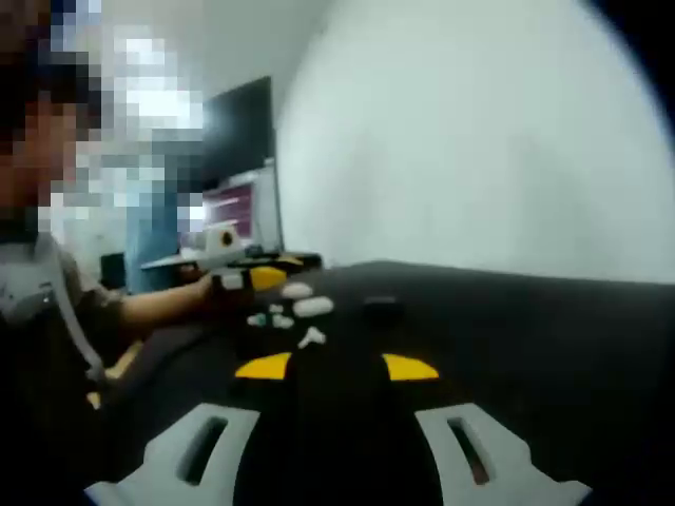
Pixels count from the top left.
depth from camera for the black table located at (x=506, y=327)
18.6 cm

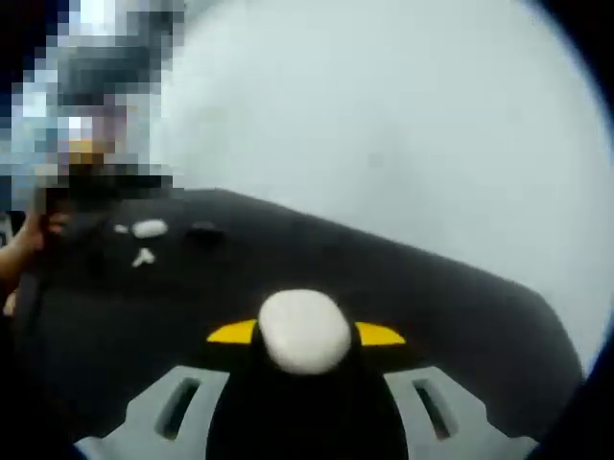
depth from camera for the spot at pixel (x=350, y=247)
37.3 cm

